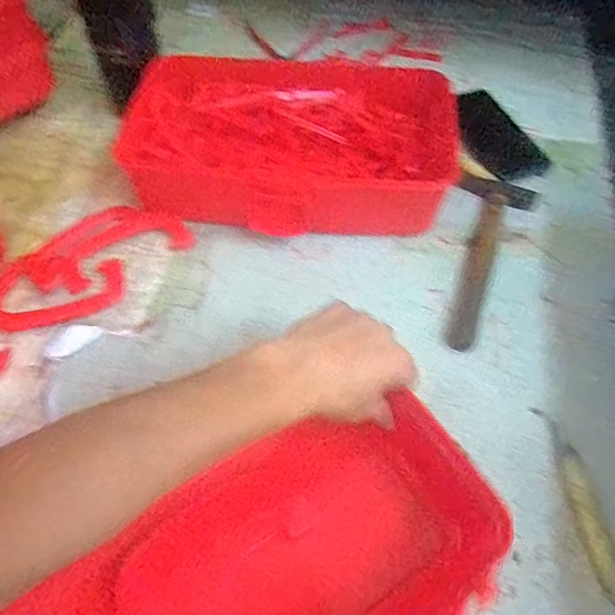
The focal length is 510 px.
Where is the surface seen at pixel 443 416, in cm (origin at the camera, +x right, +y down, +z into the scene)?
(12.1, 9.7, 45.6)

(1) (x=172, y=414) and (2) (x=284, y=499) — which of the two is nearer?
(1) (x=172, y=414)

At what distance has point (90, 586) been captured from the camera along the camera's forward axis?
36.5cm

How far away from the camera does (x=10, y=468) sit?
0.25 metres

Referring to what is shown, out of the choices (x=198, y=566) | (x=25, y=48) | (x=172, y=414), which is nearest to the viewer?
(x=172, y=414)

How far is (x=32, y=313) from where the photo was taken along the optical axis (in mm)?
503

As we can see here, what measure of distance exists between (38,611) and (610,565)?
41.2 cm

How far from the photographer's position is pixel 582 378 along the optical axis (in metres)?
0.48

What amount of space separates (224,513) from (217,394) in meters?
0.15

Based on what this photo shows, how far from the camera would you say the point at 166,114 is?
57.9 centimetres

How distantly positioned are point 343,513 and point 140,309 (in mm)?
277

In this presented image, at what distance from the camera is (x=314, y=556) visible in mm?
391

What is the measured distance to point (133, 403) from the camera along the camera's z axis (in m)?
0.28

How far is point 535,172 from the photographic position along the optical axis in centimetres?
61.3

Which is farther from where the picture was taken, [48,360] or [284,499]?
[48,360]

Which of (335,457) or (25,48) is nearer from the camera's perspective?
(335,457)

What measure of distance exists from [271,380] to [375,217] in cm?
30.3

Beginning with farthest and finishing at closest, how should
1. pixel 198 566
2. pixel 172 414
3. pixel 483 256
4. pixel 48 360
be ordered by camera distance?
pixel 483 256, pixel 48 360, pixel 198 566, pixel 172 414

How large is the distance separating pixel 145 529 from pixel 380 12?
31.88 inches

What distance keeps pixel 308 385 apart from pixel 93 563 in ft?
0.69

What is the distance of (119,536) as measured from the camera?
0.39 m

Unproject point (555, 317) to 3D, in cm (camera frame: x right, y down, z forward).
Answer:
(25.0, 1.0, 51.6)

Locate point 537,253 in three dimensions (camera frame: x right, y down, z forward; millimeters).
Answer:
(248, -58, 552)
